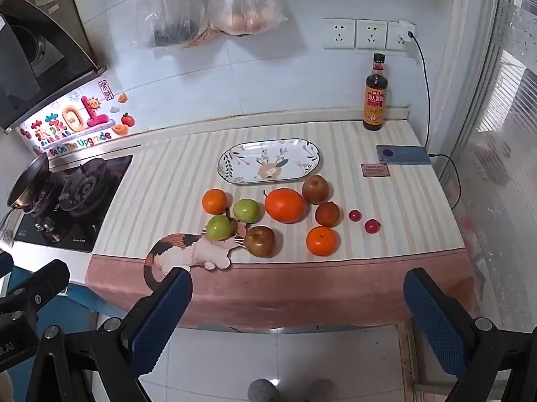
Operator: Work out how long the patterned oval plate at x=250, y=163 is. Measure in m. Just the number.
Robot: 0.276
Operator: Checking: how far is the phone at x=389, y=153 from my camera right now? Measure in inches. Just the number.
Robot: 26.7
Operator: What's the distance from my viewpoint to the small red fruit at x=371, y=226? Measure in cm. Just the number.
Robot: 53.0
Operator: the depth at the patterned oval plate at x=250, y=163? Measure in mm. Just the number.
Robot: 690
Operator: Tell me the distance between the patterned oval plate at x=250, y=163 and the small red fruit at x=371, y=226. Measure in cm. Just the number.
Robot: 36.5
